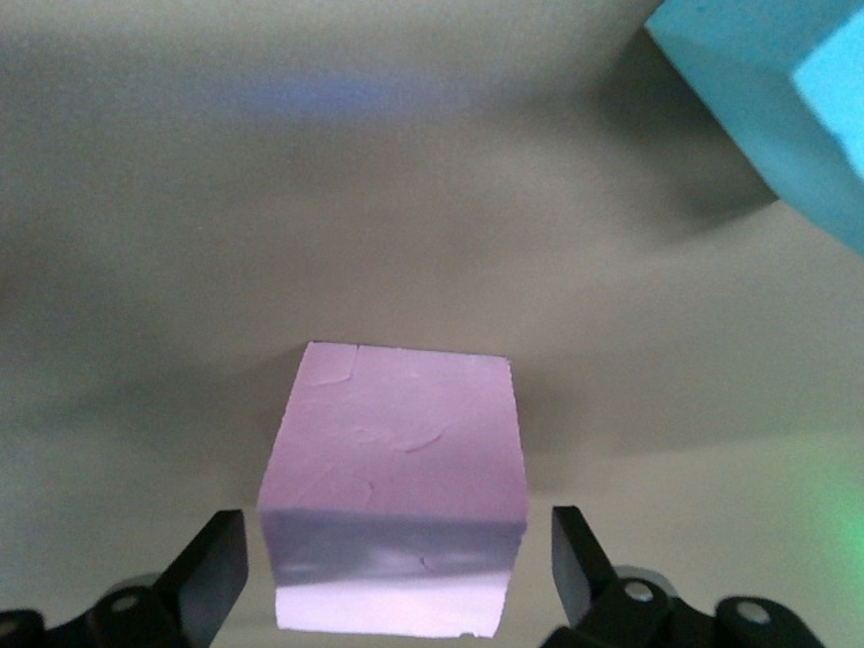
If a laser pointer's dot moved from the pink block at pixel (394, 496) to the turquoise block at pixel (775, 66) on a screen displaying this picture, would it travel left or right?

Right

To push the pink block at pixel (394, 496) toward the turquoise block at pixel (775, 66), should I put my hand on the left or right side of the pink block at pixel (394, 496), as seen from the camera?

Left

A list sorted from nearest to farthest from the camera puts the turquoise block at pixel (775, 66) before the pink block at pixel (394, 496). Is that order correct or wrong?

Correct

